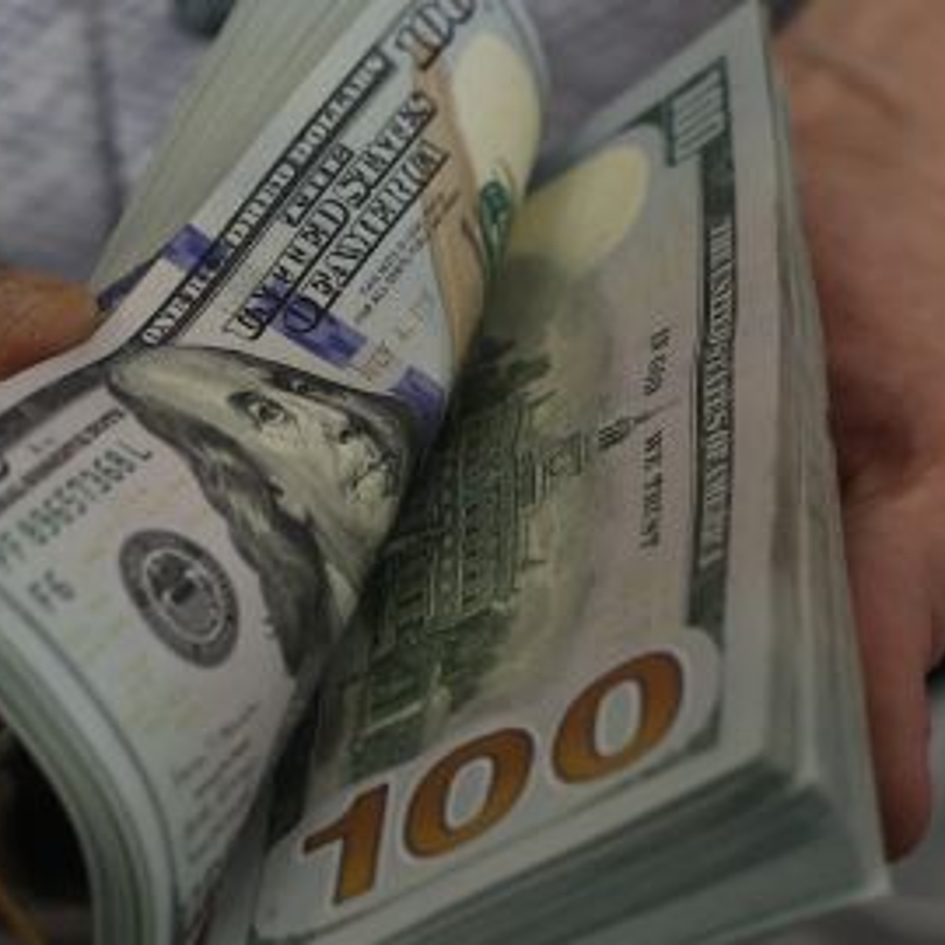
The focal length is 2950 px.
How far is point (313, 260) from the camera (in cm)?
35.9
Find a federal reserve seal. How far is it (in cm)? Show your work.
Pixel: (183, 596)
Opposite edges: (138, 533), (225, 659)
Size in pixels = √((225 − 138)² + (659 − 533)²) = 153 px
Actual size ≈ 1.6 cm
Distance from the camera = focal length × actual size ÷ size in pixels = 2950 × 1.6 ÷ 153 = 30.8 cm
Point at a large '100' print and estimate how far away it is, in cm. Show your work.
Pixel: (516, 771)
Opposite edges: (306, 866), (715, 670)
Size in pixels = √((715 − 306)² + (866 − 670)²) = 454 px
Actual size ≈ 4.8 cm
Distance from the camera = focal length × actual size ÷ size in pixels = 2950 × 4.8 ÷ 454 = 31.2 cm
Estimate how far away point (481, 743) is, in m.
0.324
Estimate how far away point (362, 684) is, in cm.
34.9
